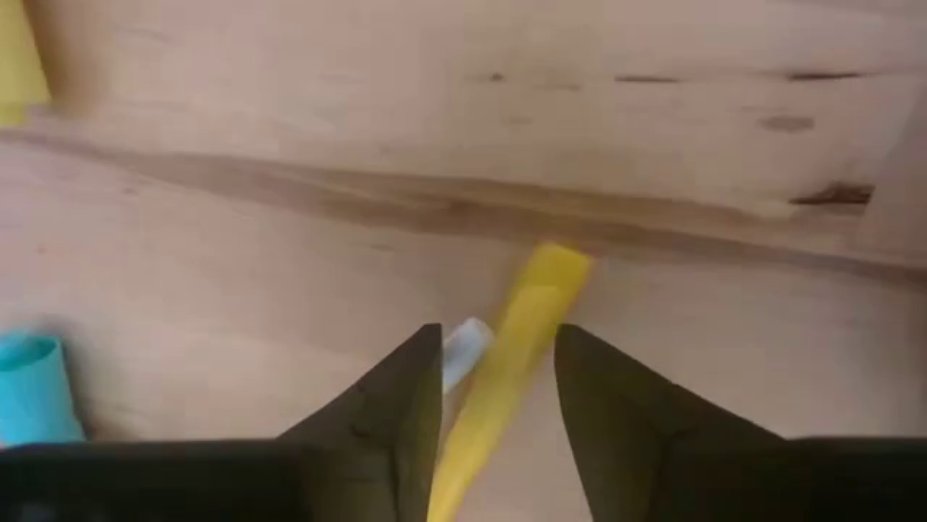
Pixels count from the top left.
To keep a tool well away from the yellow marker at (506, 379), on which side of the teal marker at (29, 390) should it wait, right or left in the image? left
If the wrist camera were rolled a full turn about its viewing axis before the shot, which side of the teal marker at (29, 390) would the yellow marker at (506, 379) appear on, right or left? right
